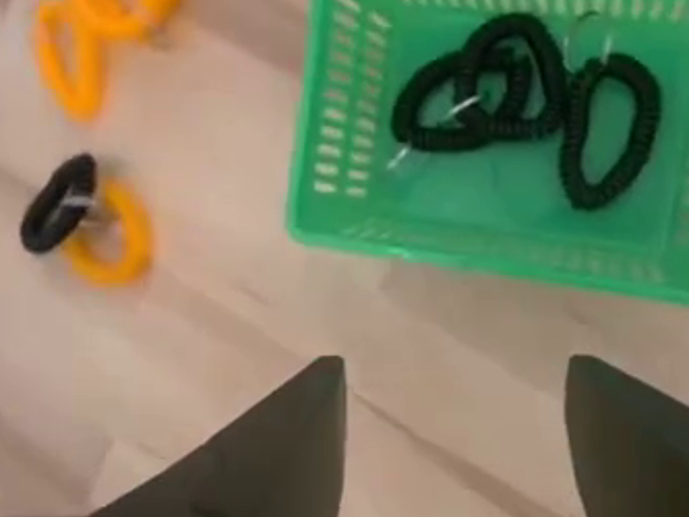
Q1. Give the depth of point column 358, row 505 relative to the camera. [centimetres] A rough figure will do. Spell it out.
A1. Thirty-one centimetres.

Q2. Estimate the camera's range to point column 338, row 5. [centimetres] A rough figure will do. Spell it out.
A2. Twenty-five centimetres.

Q3. How far off is point column 156, row 307 from whoever took this picture in centimetres? A rough figure will do. Spell it out.
A3. Thirty-four centimetres.

Q4. Compare point column 601, row 350 with point column 110, row 166: which one is closer to the camera?
A4. Point column 601, row 350.

Q5. What distance separates point column 671, row 414 from the camera in centimetres? A rough figure will do. Spell it out.
A5. Eight centimetres.

